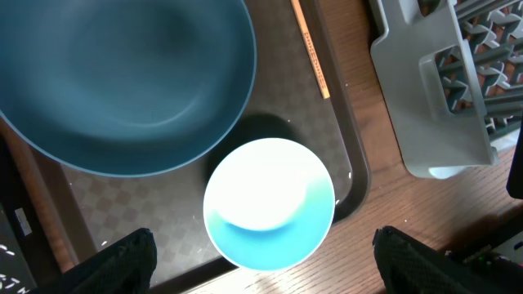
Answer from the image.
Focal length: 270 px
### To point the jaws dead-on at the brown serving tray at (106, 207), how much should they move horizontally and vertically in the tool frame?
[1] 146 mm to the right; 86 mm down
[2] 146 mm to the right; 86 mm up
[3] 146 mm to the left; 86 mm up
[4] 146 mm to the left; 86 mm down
4

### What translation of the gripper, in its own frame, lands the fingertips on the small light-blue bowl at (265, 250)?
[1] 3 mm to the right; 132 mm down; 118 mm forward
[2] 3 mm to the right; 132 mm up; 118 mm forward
1

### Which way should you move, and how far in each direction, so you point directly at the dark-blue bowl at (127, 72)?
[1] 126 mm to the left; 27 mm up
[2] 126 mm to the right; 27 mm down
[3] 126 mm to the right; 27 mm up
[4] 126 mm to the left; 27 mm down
1

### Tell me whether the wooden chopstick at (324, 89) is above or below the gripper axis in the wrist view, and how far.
2 mm up

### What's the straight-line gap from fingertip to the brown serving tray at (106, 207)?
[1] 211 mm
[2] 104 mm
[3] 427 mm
1

